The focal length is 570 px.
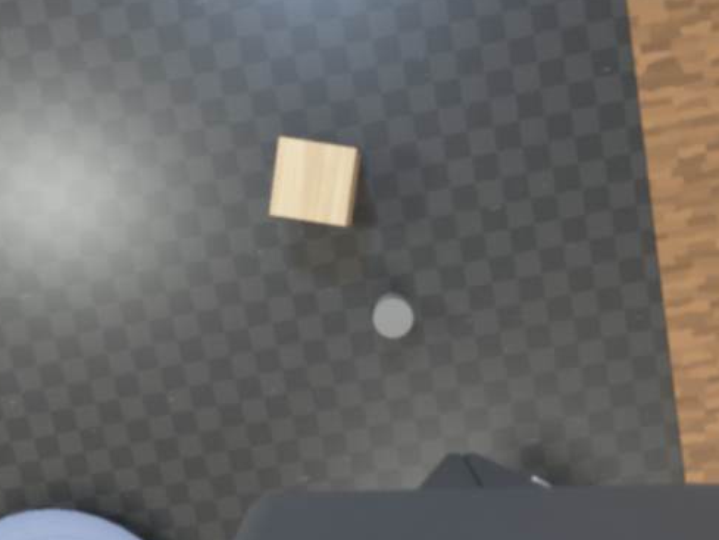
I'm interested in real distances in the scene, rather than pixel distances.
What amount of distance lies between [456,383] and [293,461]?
132 mm

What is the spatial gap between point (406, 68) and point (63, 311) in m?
0.291

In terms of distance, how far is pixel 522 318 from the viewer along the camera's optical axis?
0.393 meters

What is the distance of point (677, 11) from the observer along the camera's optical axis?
935mm

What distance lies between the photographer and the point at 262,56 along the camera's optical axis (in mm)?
387

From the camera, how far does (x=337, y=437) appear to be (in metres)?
0.408

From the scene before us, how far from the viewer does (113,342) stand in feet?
1.347

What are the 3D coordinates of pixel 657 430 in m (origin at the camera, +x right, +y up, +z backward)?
(0.212, -0.114, -0.394)

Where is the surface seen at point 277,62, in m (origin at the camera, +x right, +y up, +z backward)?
(-0.054, 0.137, -0.387)

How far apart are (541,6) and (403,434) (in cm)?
30.3

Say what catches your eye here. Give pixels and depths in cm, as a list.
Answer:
- block [315,181]: 34.7 cm
- cylinder [393,315]: 37.0 cm

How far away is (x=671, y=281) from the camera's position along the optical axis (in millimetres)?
972

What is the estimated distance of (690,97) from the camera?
0.945 m

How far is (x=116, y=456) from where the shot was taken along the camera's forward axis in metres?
0.418

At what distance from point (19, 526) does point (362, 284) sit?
302 millimetres
